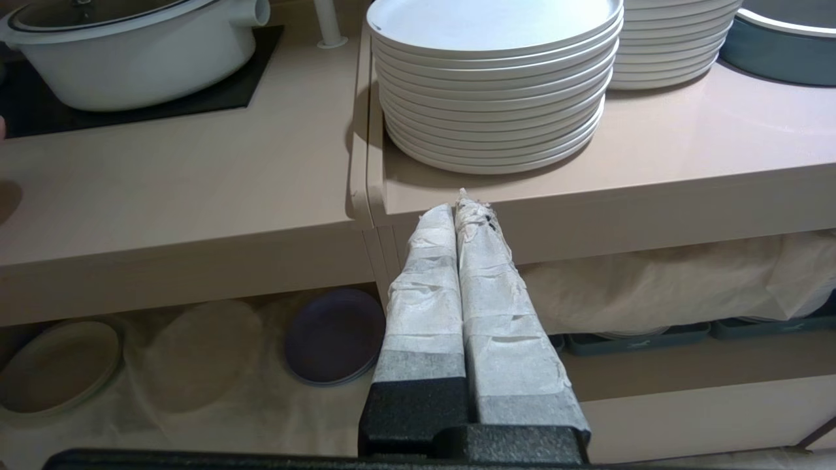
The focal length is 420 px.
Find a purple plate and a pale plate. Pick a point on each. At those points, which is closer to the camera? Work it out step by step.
Purple plate: pixel (337, 327), depth ≈ 78.3 cm
Pale plate: pixel (439, 28), depth ≈ 36.6 cm
Depths: 36.6 < 78.3
Closer: pale plate
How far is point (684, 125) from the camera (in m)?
0.437
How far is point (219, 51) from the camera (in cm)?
61.4
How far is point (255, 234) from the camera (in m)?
0.388
